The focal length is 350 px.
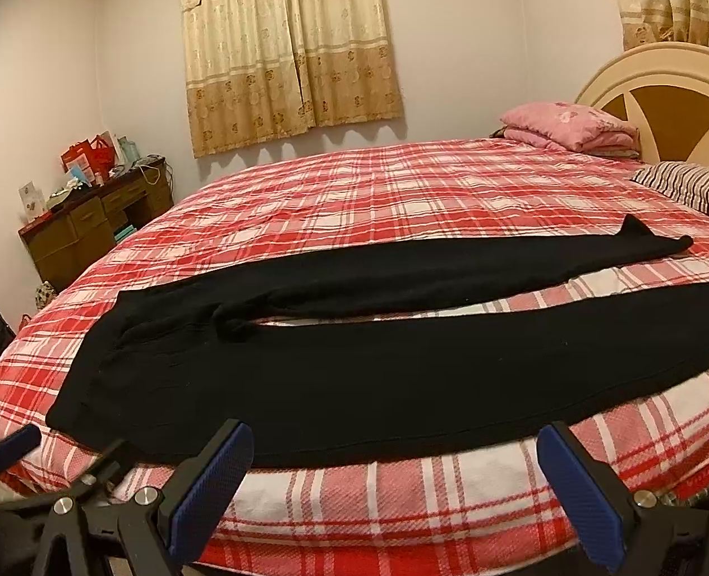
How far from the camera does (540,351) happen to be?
0.250 m

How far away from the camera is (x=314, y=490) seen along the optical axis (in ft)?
0.696

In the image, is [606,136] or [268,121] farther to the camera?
[268,121]

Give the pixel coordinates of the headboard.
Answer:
(664,98)

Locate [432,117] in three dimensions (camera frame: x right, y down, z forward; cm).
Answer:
(52.0, -122.7, 220.3)

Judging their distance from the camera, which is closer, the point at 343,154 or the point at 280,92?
the point at 343,154

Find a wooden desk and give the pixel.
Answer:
[91, 222]

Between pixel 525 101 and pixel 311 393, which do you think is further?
pixel 525 101

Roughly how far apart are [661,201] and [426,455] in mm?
822

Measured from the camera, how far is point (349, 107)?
216.9 centimetres

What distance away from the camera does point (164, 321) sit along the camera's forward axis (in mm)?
384

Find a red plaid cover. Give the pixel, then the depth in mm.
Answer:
[391,188], 774 mm

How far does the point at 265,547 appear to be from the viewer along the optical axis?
8.12 inches

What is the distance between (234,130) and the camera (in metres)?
2.252

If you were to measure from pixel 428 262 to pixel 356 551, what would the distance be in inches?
12.79

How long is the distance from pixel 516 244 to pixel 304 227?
376 millimetres

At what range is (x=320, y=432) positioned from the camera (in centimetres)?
24.4

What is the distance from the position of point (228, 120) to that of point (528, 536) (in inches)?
106.47

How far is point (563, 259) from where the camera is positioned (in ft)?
1.191

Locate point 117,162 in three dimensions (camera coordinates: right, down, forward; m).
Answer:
(-1.892, -1.033, 2.130)
